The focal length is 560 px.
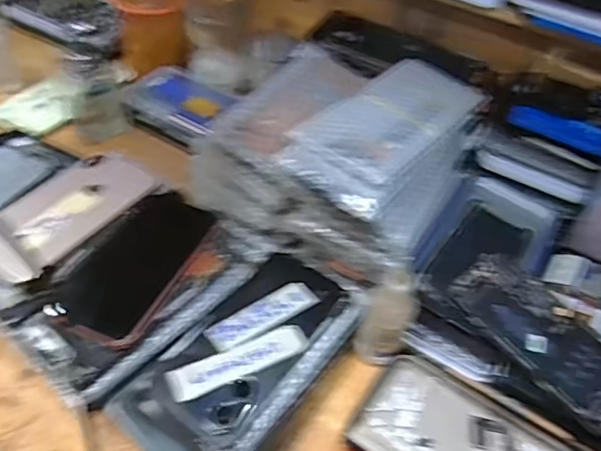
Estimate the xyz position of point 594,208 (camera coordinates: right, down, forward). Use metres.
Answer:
(0.268, -0.016, 0.502)

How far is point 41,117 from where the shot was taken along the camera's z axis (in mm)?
644

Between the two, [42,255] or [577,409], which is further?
[42,255]

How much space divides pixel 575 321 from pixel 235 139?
31.1 cm

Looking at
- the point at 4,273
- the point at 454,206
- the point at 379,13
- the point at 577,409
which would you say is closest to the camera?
the point at 577,409

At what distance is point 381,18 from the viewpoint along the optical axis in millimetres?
621

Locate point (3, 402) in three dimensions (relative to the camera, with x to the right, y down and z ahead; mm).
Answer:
(-211, 126, 408)

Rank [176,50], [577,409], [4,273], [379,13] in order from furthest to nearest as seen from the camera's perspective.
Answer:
[176,50], [379,13], [4,273], [577,409]

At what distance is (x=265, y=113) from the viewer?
47.7 centimetres

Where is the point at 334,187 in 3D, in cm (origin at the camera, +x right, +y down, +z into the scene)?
(2.5, -2.7, 40.5)

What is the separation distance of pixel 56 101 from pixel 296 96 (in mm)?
328

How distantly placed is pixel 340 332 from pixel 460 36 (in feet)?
1.153

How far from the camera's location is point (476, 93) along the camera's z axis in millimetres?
489

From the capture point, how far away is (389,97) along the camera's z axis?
477mm

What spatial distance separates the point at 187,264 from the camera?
1.532 feet

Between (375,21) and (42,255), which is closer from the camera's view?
(42,255)

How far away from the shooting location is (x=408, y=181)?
1.381 feet

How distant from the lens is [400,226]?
422 mm

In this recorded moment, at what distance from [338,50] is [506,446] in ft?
1.286

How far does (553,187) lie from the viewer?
0.521m

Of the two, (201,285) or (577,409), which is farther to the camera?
(201,285)

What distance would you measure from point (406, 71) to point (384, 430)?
12.13 inches

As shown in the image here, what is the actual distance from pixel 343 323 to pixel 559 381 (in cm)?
16.7
